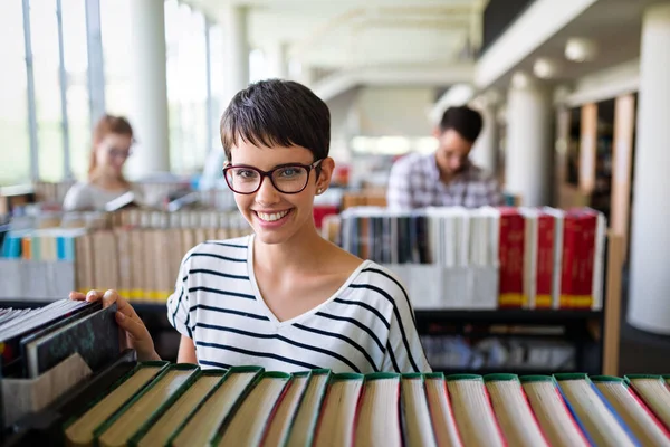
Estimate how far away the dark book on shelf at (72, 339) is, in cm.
76.8
